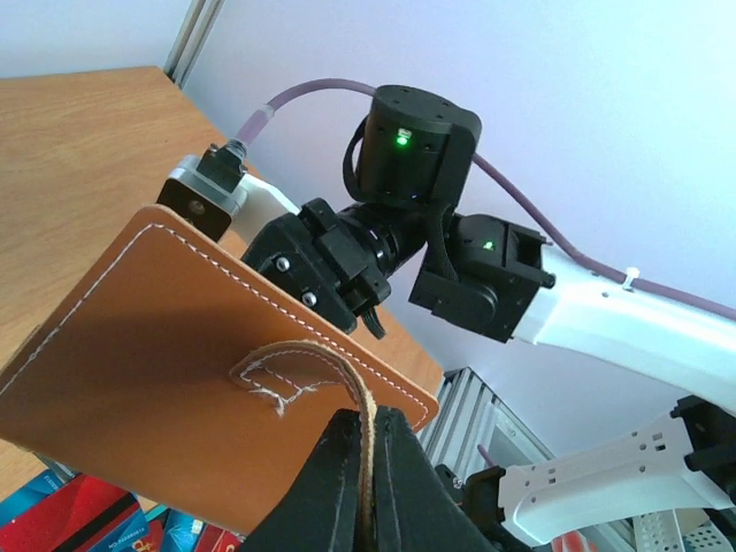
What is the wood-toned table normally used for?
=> Supporting objects or work
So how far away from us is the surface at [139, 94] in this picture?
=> That's 670 mm.
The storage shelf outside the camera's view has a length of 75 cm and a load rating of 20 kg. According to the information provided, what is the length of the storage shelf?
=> The storage shelf has a length of 75 cm.
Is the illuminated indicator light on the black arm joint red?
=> No, it is green.
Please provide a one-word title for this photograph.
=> Robotics
